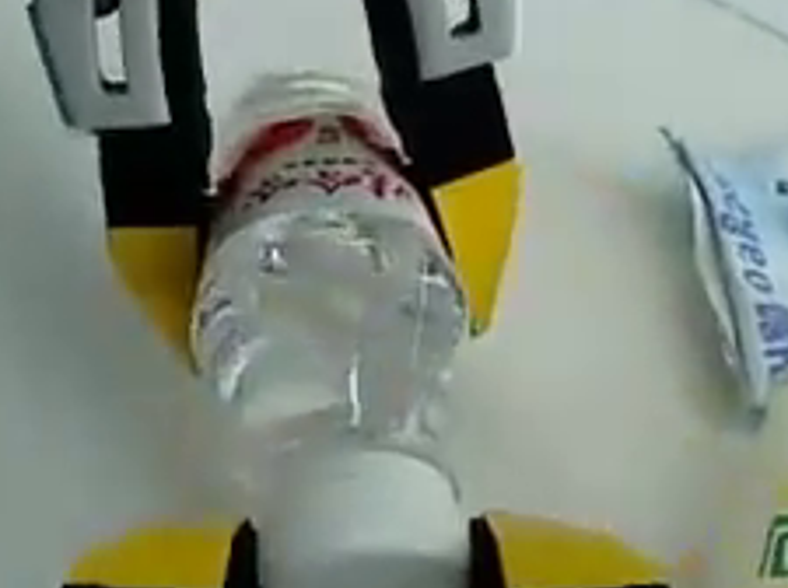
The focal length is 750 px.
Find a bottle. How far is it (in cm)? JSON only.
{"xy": [330, 309], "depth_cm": 12.8}
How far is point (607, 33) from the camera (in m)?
0.336
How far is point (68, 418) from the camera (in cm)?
20.8
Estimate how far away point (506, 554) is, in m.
0.095
